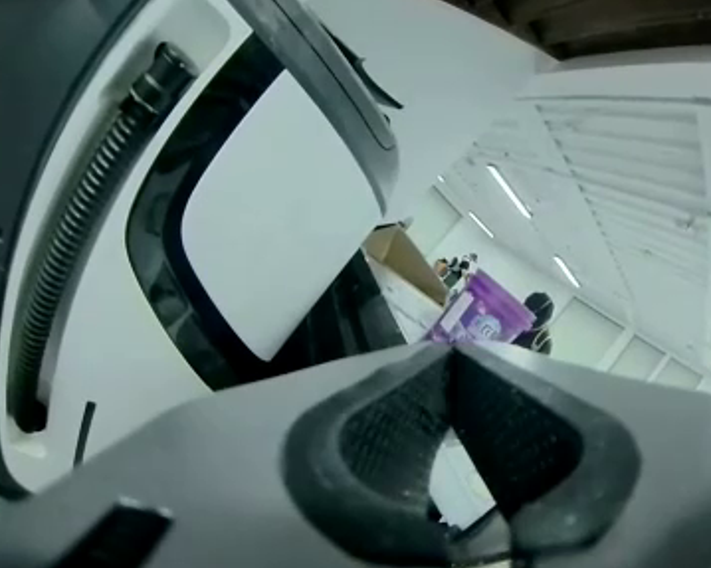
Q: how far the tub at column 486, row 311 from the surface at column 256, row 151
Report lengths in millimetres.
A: 469 millimetres
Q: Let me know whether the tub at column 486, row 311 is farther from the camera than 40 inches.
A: no
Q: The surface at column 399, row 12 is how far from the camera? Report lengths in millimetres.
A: 1075 millimetres
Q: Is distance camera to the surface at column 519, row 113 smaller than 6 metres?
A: yes
